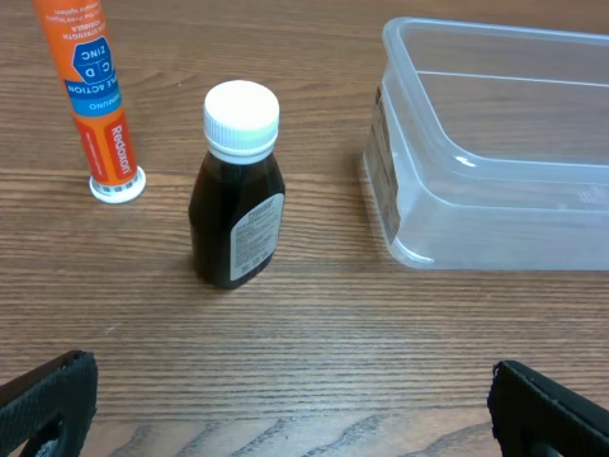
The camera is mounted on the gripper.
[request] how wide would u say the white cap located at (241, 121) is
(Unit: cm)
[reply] Something like 2.7cm.
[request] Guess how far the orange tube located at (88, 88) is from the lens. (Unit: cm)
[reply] 19.9cm.
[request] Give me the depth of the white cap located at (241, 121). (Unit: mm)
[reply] Its depth is about 154mm.
